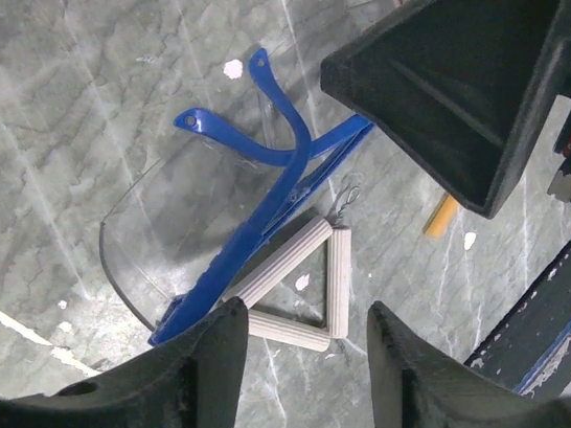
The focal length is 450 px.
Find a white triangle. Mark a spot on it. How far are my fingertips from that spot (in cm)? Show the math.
Where the fingertips would meet: at (306, 307), depth ≈ 14.9 cm
White triangle: at (269, 327), depth ≈ 19.7 cm
Forward = object depth - fingertip depth = 19.7 - 14.9 = 4.8 cm
Right of the fingertips ≈ -1.8 cm
Down from the fingertips ≈ 1.4 cm
Straight-line distance = sqrt(forward^2 + right^2 + down^2) = sqrt(4.8^2 + (-1.8)^2 + 1.4^2) = 5.3 cm
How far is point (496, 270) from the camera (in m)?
0.278
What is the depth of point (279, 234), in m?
0.195
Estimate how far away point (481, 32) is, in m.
0.110
